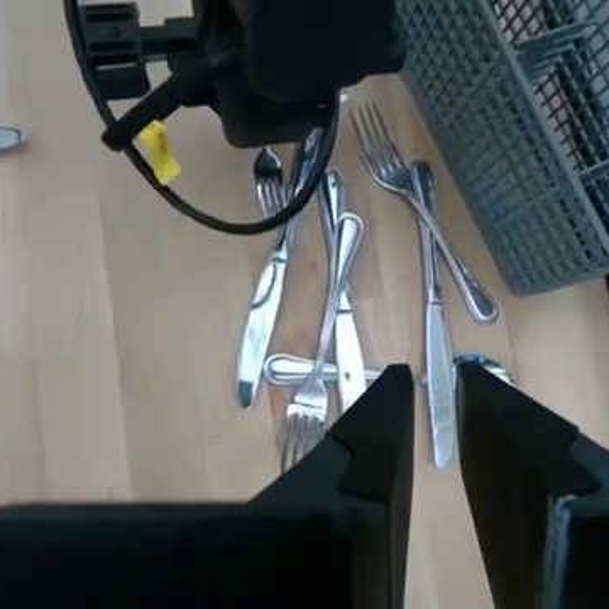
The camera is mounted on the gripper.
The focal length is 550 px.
<question>Quick one: tapping the shiny knife seen at (438, 345) to move it nearer the slim silver utensil seen at (307, 411). left or right side, as seen in the image? Answer in JSON.</question>
<answer>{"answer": "right"}</answer>
<question>Reading the objects left to right like words in a sentence, does the slim silver utensil seen at (307, 411) come before or after the shiny knife seen at (438, 345)? Answer in JSON.</question>
<answer>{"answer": "before"}</answer>
